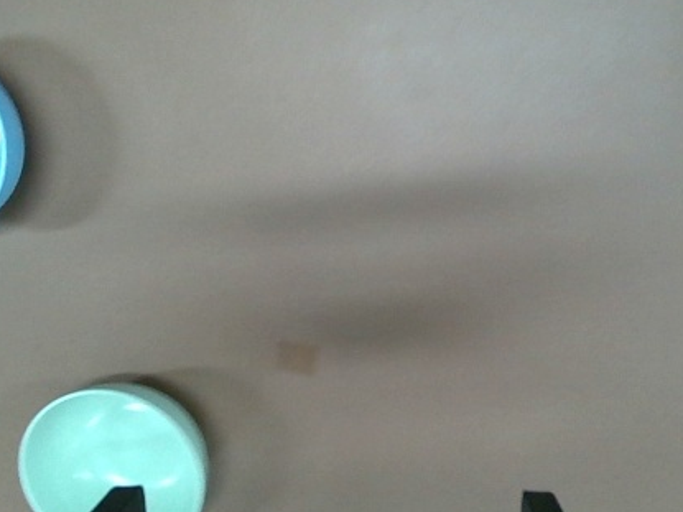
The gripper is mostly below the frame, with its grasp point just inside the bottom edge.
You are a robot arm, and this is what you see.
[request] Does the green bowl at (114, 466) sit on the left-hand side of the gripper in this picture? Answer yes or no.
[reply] yes
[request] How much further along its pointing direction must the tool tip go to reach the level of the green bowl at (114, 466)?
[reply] 32.0 cm
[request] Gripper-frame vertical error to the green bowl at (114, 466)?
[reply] 13.1 cm down
